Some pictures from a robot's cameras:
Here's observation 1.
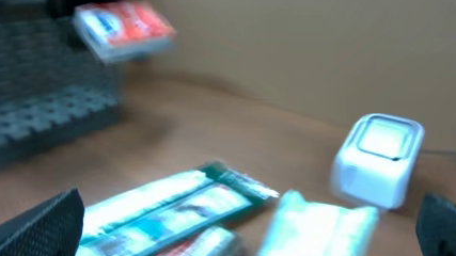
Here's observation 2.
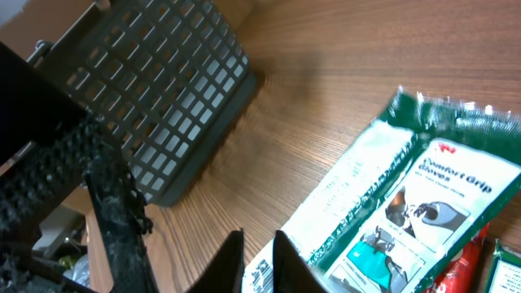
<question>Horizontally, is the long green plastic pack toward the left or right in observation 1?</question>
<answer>right</answer>
